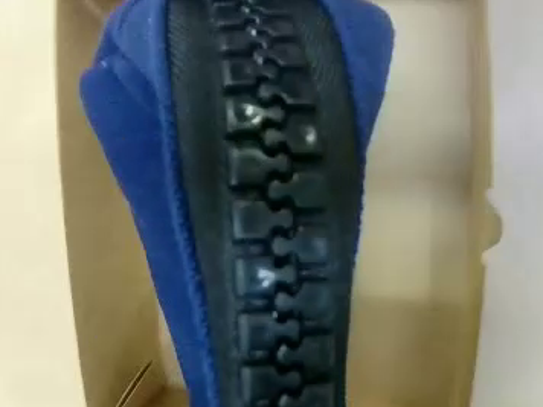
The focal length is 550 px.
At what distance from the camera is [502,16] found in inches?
10.32

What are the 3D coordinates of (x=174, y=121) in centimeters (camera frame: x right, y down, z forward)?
(-1.4, -1.2, 8.0)

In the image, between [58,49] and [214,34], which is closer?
[214,34]

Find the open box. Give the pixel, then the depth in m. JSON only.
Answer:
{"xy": [427, 171], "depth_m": 0.280}

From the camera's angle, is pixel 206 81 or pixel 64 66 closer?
pixel 206 81

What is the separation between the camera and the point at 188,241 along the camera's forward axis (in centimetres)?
8.1

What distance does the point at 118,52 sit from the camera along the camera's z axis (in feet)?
0.34

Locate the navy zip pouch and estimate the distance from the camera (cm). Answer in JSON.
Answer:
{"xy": [267, 201], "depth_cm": 7.7}

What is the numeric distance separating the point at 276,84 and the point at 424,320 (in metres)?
0.24

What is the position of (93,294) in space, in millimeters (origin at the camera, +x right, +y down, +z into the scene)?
(-89, 45, 263)

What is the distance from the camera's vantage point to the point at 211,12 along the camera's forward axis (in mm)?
83

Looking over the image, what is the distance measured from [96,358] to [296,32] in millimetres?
227

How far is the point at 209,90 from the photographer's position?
78 mm

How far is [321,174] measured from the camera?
7.8 cm

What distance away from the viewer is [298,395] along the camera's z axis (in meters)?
0.08

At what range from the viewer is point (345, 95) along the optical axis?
8.1cm

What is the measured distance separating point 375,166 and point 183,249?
218 millimetres

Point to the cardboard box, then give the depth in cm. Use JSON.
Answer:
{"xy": [427, 125], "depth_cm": 27.8}

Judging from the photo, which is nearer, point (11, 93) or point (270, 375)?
point (270, 375)

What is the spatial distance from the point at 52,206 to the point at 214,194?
0.19m
